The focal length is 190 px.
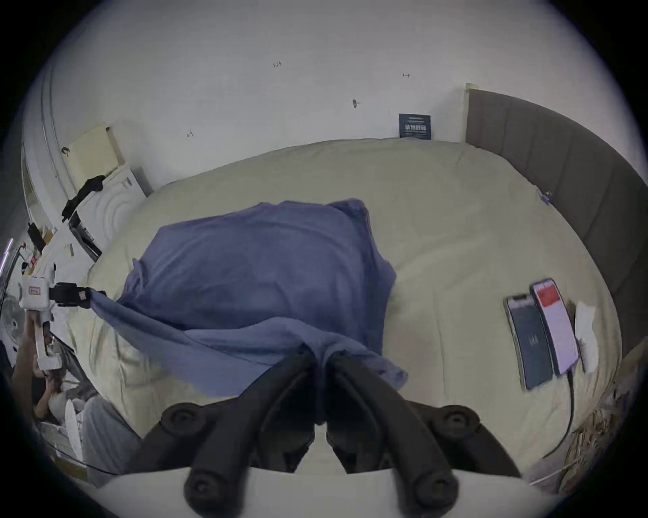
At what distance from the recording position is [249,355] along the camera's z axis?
7.25 inches

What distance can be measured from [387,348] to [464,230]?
0.26 metres

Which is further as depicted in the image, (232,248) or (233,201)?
(233,201)

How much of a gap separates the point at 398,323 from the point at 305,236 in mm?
190

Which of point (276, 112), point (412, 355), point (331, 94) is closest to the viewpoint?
point (412, 355)

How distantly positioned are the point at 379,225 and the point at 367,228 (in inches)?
1.59

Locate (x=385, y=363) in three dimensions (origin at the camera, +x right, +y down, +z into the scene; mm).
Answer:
(59, 100, 161)

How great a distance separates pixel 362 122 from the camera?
0.79 metres

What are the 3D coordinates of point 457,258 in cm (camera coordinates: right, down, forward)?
(21.1, -0.2, 25.5)

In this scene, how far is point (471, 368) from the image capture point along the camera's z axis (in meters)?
0.16

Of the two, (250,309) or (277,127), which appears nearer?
(250,309)

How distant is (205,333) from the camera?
0.633 feet

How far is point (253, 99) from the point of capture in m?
0.71

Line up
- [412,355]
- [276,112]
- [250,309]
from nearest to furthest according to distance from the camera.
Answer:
[412,355] < [250,309] < [276,112]

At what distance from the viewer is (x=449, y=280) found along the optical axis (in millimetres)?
237

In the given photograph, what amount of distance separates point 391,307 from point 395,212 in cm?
19.8

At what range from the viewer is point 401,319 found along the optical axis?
0.717ft

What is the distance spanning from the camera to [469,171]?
1.385 feet

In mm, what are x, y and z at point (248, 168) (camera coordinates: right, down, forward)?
(-317, -380, 706)

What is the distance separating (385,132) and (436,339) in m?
0.98

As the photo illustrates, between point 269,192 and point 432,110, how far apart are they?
921 mm

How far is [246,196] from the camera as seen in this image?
50.7cm

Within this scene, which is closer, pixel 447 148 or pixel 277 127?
pixel 447 148
